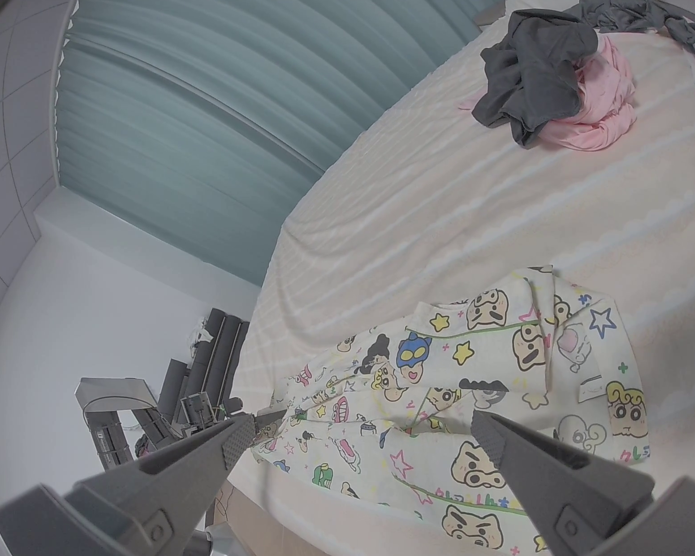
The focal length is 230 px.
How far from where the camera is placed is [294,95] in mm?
1181

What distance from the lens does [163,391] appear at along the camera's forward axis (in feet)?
5.246

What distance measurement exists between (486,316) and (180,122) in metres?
1.988

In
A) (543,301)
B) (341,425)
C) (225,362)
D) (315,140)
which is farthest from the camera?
(225,362)

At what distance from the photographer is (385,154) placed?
0.690m

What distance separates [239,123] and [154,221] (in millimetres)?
1403

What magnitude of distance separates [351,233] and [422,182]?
0.219 metres

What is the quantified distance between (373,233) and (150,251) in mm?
2576

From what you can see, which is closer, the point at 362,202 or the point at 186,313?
the point at 362,202

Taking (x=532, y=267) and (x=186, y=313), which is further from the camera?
(x=186, y=313)

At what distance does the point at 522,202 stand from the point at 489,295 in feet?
0.487

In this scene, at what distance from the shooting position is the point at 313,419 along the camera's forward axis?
0.349 m

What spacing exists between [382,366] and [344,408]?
107 mm

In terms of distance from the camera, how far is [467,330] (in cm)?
20.7

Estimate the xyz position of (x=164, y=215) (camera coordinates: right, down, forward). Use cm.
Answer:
(-173.2, -62.3, 184.9)

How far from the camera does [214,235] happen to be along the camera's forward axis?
2059mm

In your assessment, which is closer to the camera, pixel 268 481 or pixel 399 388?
pixel 399 388

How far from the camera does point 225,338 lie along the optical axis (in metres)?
2.172

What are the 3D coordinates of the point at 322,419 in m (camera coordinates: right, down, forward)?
(-0.043, 0.230, 0.338)

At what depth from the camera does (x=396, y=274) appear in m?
0.378

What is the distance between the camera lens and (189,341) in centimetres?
200.4

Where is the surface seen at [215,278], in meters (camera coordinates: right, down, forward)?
(-1.445, -0.020, 2.360)

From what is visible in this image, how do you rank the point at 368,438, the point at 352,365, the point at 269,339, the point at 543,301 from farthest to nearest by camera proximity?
1. the point at 269,339
2. the point at 352,365
3. the point at 368,438
4. the point at 543,301
